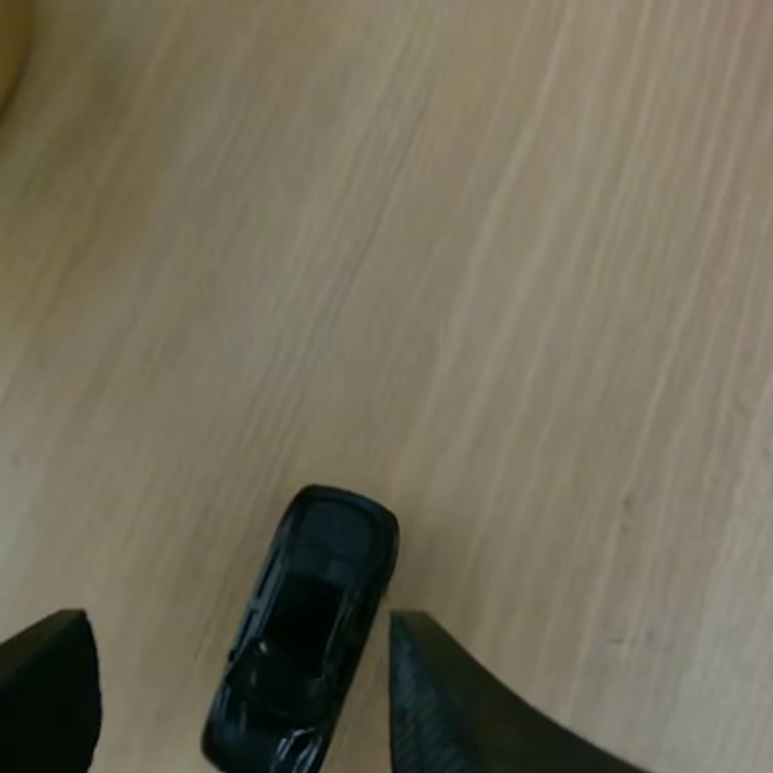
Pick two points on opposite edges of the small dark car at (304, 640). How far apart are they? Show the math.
True size ≈ 2.7 cm
Edge pixels: (244, 618), (358, 660)
Apparent size = sqrt((358 - 244)^2 + (660 - 618)^2) = 121 px
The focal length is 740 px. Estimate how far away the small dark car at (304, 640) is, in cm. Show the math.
Depth = focal length * true size / apparent size = 740 * 2.7 / 121 = 16.5 cm
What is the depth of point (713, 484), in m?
0.18
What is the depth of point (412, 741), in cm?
10.8
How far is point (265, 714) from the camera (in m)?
0.16
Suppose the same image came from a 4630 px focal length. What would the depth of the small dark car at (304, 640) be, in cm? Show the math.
Depth = focal length * true size / apparent size = 4630 * 2.7 / 121 = 103.3 cm
